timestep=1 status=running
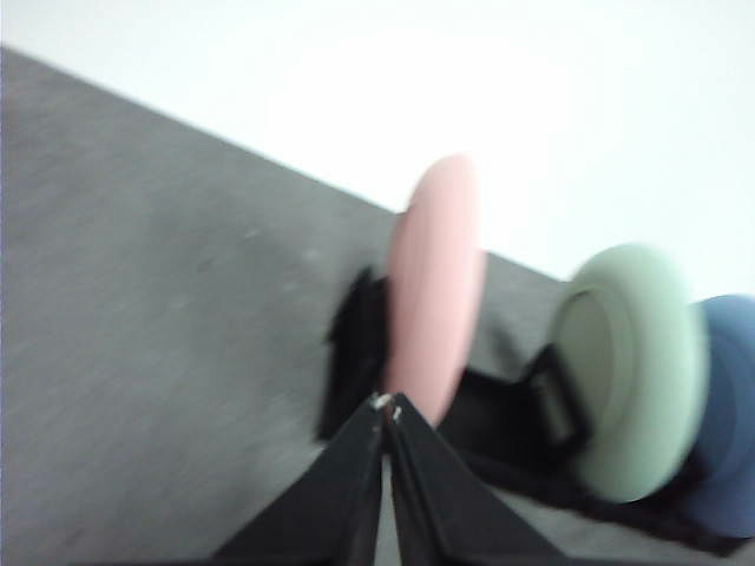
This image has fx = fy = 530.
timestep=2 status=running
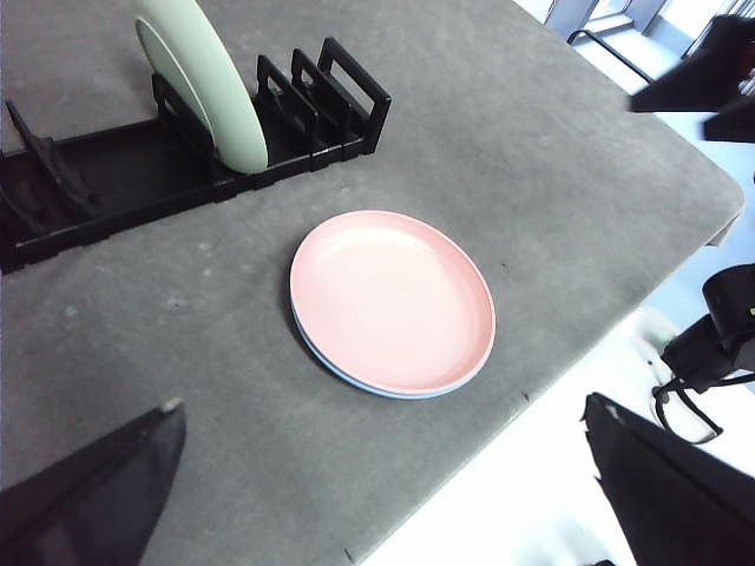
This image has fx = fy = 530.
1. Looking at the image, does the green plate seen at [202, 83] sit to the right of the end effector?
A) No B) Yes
A
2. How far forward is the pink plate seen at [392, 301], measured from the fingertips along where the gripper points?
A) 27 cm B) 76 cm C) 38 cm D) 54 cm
C
